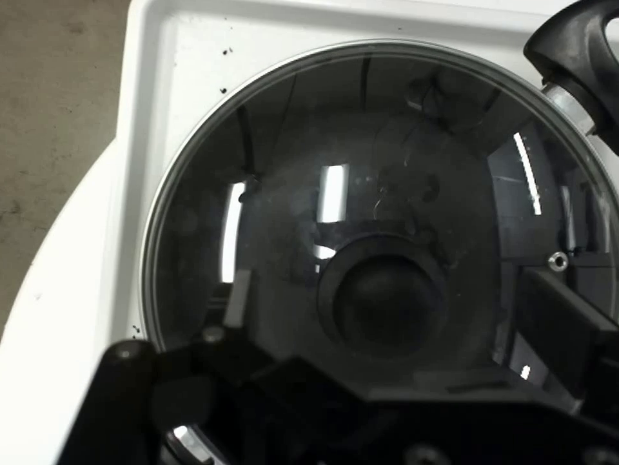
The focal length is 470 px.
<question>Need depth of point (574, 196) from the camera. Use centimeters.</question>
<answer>23.5 centimeters.</answer>
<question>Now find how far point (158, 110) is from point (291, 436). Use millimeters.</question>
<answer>332 millimeters.</answer>
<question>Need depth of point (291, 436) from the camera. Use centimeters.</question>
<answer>8.5 centimeters.</answer>
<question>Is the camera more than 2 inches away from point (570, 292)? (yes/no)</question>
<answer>Yes.</answer>
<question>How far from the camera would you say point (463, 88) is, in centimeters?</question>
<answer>24.7 centimeters.</answer>
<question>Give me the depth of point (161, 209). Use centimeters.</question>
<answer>27.0 centimeters.</answer>
